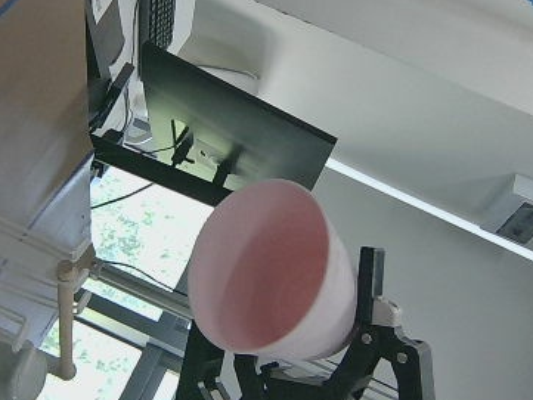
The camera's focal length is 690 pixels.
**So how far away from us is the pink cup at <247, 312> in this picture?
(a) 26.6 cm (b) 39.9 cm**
(b) 39.9 cm

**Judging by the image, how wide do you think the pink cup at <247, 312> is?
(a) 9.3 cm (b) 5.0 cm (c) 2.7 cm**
(a) 9.3 cm

